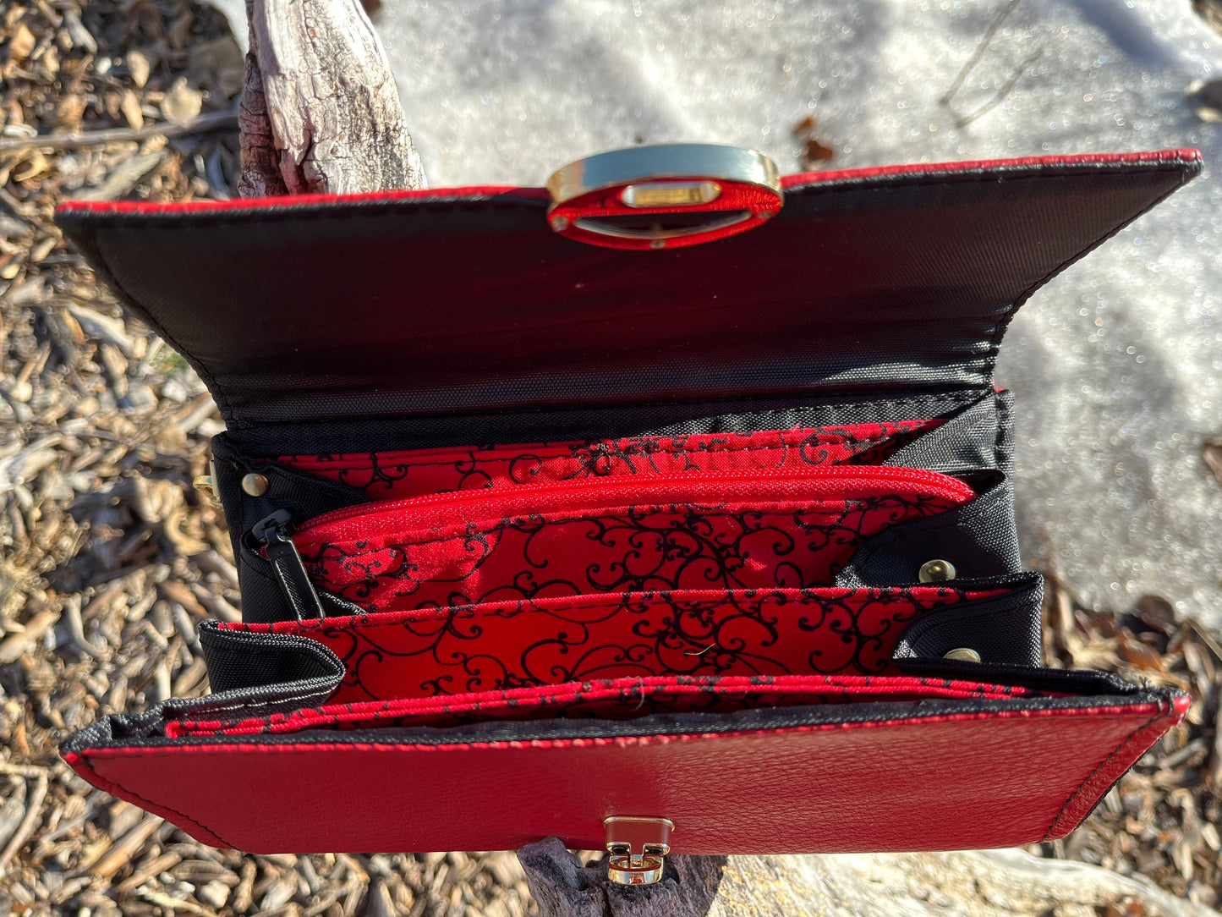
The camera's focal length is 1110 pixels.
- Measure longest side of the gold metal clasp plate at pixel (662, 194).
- approximately 0.037 m
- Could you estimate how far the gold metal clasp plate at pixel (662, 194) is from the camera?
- approximately 0.176 m
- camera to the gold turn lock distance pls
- approximately 0.226 m
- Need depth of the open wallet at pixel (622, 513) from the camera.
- approximately 0.213 m
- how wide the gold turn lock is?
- approximately 0.012 m
